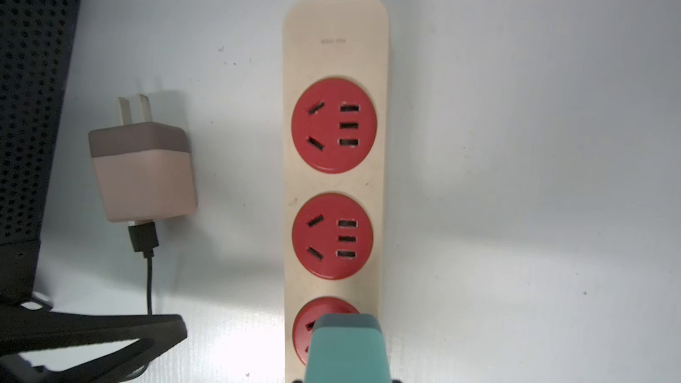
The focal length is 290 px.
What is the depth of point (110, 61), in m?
0.167
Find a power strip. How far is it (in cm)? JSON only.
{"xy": [336, 31], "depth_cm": 11.9}
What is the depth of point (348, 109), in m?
0.123
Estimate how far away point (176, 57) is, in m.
0.161
